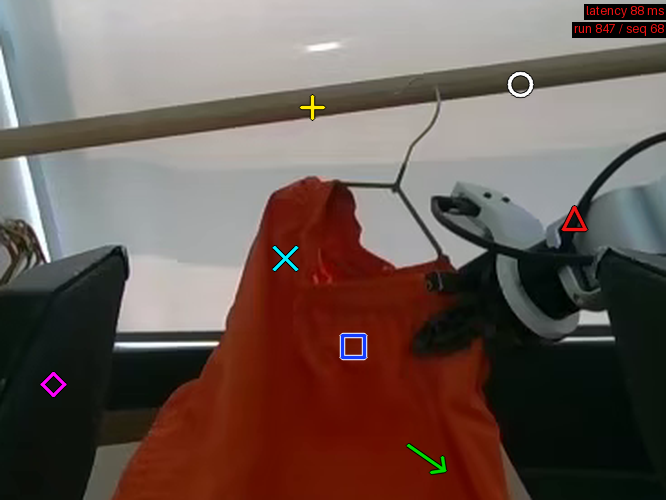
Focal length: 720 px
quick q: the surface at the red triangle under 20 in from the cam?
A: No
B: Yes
B
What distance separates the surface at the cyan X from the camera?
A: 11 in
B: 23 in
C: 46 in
B
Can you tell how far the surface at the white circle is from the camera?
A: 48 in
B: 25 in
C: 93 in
B
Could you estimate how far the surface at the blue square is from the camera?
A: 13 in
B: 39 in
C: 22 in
C
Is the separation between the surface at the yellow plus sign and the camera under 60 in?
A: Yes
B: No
A
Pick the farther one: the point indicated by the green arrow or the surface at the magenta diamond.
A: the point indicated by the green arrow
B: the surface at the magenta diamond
A
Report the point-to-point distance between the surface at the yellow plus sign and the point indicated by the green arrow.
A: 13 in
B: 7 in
A
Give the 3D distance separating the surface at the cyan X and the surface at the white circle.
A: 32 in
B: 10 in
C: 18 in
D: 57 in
B
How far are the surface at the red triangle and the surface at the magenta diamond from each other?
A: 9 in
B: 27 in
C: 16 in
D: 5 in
C
